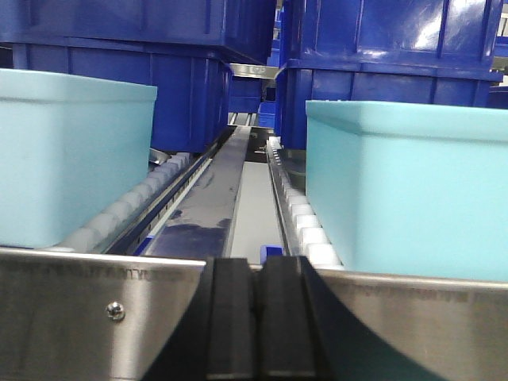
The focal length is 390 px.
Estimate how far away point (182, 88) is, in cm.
61.6
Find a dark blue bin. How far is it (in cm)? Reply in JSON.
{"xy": [359, 81], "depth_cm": 65.0}
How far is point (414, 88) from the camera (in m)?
0.650
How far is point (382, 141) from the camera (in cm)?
20.7
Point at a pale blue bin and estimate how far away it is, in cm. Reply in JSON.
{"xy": [75, 132], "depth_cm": 25.3}
